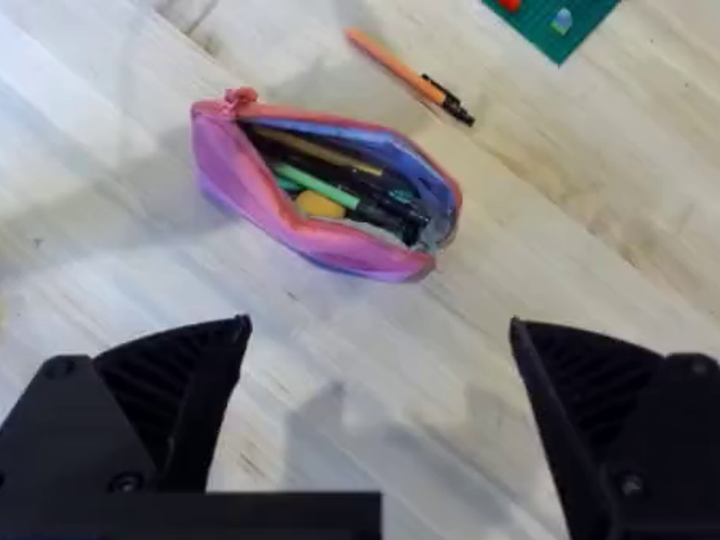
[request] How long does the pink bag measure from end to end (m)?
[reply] approximately 0.217 m
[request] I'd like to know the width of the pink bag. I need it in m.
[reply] approximately 0.103 m
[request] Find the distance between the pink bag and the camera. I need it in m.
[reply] approximately 0.424 m
